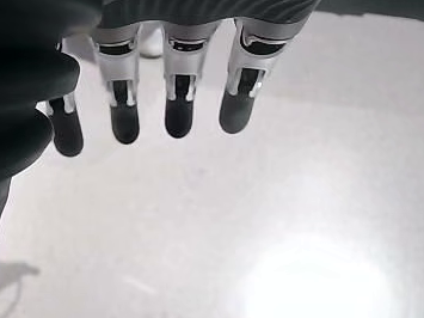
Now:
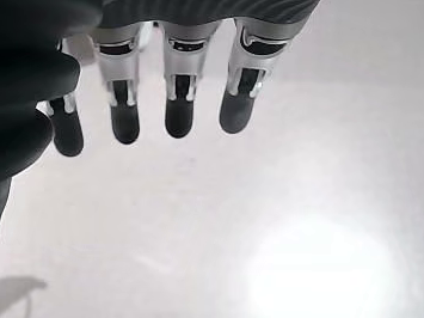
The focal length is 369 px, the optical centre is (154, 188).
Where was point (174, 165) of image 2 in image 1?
[183, 174]
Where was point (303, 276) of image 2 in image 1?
[301, 297]
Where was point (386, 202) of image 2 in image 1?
[390, 231]
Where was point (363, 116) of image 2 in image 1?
[375, 142]
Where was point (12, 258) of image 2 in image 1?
[15, 251]
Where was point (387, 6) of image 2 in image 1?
[409, 34]
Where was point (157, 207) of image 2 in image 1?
[161, 214]
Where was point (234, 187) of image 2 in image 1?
[240, 201]
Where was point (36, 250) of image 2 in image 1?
[39, 245]
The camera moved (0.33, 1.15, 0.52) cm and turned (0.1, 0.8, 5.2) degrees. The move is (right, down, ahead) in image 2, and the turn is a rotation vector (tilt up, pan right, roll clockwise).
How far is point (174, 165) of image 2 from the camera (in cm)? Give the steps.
Same point in image 1: (183, 174)
Lens distortion: small
Corrected for the turn = (183, 174) rotated by (-0.1, -0.8, -5.2) degrees = (176, 172)
Disparity in y = 172 - 165 = 7 px, too small to triangulate
Estimated depth ≈ 59.5 cm
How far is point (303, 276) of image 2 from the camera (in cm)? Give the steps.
Same point in image 1: (301, 297)
Lens distortion: small
Corrected for the turn = (301, 297) rotated by (-0.1, -0.8, -5.2) degrees = (304, 284)
Disparity in y = 284 - 276 = 8 px, too small to triangulate
Estimated depth ≈ 53.4 cm
